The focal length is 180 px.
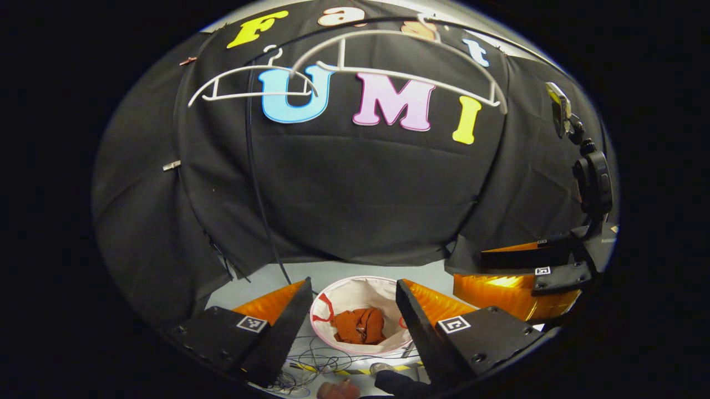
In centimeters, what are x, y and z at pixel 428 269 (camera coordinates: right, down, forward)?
(58.5, 59.6, 122.9)

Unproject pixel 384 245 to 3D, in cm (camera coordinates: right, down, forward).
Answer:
(19.5, 31.9, 113.2)

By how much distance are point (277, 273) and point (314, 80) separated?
1410 millimetres

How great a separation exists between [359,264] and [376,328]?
2.170 ft

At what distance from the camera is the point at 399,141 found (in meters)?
0.71

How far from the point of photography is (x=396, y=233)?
1.06 metres

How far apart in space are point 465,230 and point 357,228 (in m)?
0.76

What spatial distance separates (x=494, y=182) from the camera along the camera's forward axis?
0.81 metres

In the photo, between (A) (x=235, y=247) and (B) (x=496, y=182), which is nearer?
(B) (x=496, y=182)

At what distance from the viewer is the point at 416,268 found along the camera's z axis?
1246 millimetres

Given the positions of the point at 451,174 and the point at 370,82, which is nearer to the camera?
the point at 370,82

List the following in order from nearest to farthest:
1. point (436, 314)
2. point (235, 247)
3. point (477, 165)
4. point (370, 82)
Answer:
point (436, 314) < point (370, 82) < point (477, 165) < point (235, 247)

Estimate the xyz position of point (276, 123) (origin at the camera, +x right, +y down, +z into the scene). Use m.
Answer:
(-0.325, -0.379, 0.618)

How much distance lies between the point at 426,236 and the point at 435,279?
434mm

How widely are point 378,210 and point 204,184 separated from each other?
982 mm

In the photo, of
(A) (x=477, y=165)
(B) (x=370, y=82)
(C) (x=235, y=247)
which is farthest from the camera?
(C) (x=235, y=247)

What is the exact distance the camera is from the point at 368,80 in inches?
21.91

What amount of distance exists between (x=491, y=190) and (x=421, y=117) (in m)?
0.67

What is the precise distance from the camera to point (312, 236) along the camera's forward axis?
3.460 feet

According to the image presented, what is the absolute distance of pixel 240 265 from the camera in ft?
3.35

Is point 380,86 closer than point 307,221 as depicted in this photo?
Yes

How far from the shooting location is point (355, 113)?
2.089ft

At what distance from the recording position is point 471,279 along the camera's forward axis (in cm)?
16.3
